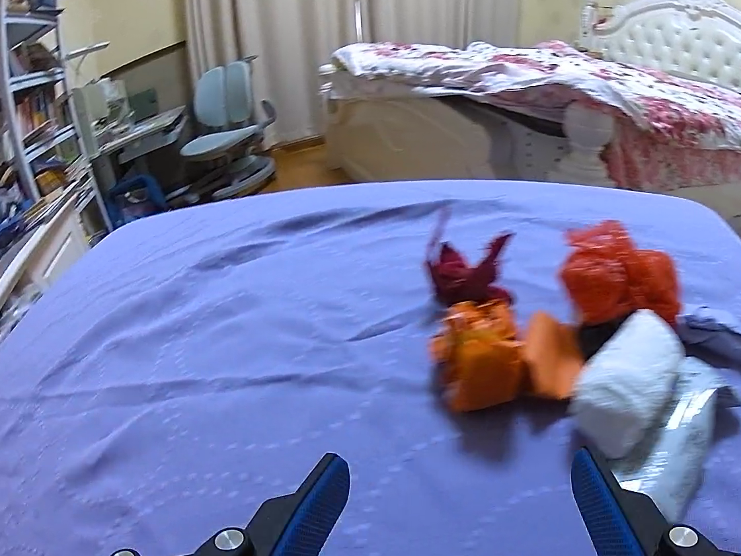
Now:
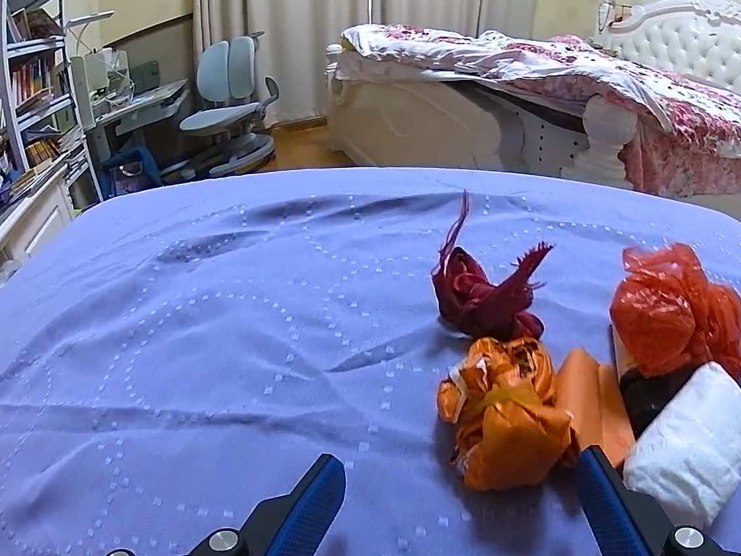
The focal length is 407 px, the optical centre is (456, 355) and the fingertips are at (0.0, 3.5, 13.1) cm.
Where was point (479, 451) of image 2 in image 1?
[461, 382]
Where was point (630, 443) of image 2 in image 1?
[577, 373]
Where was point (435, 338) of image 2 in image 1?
[431, 313]
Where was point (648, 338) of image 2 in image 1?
[587, 294]
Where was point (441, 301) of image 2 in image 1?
[434, 284]
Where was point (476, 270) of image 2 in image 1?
[459, 258]
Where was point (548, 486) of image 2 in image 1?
[519, 411]
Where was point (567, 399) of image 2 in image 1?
[528, 343]
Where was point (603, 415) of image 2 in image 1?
[560, 356]
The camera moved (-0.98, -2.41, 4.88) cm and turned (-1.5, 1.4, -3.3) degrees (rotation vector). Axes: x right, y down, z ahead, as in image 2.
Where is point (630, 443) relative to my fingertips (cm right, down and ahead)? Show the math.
Match in image 1: (577, 373)
Lens distortion: large, but it has little effect on this depth
With the camera's turn undone = (577, 373) rotated by (1.5, -1.4, 3.3) degrees = (565, 369)
Shift in y = 369 − 443 = -74 px
Pixels from centre = 369 − 355 = 14 px
Depth = (focal length × move down − pixels from centre × move ahead) ÷ shift = (407 × (-2.41) − 14 × 4.88) ÷ (-74) = (-980.87 − 68.32) ÷ (-74) = -1049.19 ÷ (-74) = 14.2 cm
Right of the camera ≈ 6.6 cm
Down from the camera ≈ 3.4 cm
From the fingertips = (right, down, depth) − fingertips = (6.6, 3.4, 14.2) − (0.0, 3.5, 13.1) = (6.6, -0.1, 1.1) cm
Between the fingers? no
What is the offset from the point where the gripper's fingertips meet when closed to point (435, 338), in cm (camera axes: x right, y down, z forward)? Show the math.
Match in image 1: (431, 313)
Lens distortion: small
With the camera's turn undone = (431, 313) rotated by (1.5, -1.4, 3.3) degrees = (424, 300)
Shift in y = 300 − 338 = -38 px
Pixels from centre = 300 − 355 = -55 px
Depth = (focal length × move down − pixels from centre × move ahead) ÷ shift = (407 × (-2.41) − (-55) × 4.88) ÷ (-38) = (-980.87 − (-268.4)) ÷ (-38) = -712.47 ÷ (-38) = 18.7 cm
Right of the camera = (x − centre x) × depth ÷ focal length = (435 − 456) × 18.7 ÷ 407 = -1.0 cm
Down from the camera = (y − centre y) × depth ÷ focal length = (338 − 355) × 18.7 ÷ 407 = -0.8 cm
From the fingertips = (right, down, depth) − fingertips = (-1.0, -0.8, 18.7) − (0.0, 3.5, 13.1) = (-1.0, -4.3, 5.6) cm
Between the fingers? no
